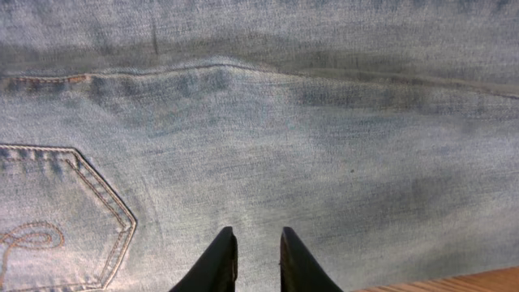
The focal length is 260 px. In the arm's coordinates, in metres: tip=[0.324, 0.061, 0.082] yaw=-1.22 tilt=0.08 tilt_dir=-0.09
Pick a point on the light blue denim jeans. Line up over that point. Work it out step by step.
Light blue denim jeans: at (258, 116)
Going straight down, the gripper lands at: (254, 145)
Gap right in the image ≈ 0.003 m
Gap up in the image ≈ 0.021 m
Image right, in the arm's axes = (cos(yaw), sin(yaw)) = (cos(-1.22), sin(-1.22)) = (0.344, -0.939)
Image up, in the arm's axes = (-sin(yaw), cos(yaw)) = (0.939, 0.344)
Move = gap right · image right + gap up · image up = 0.003 · (0.344, -0.939) + 0.021 · (0.939, 0.344) = (0.021, 0.004) m
Goal = tip + move = (0.324, 0.061) + (0.021, 0.004) = (0.345, 0.065) m
Distance to move = √(0.021² + 0.004²) = 0.021 m
Lined up before moving (within 0.02 m)? 0.021 ≥ 0.02, so no
